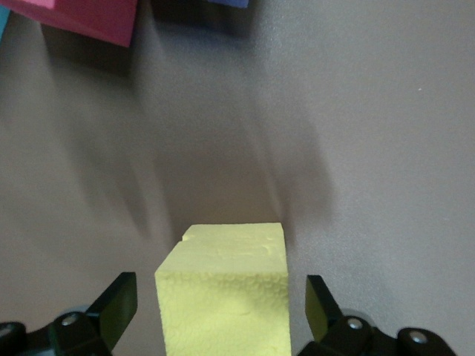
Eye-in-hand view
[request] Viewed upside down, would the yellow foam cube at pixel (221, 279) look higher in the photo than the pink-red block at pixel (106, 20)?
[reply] yes
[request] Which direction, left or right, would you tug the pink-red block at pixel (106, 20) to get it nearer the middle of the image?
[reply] right
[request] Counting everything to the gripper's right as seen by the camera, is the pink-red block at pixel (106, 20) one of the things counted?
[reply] no
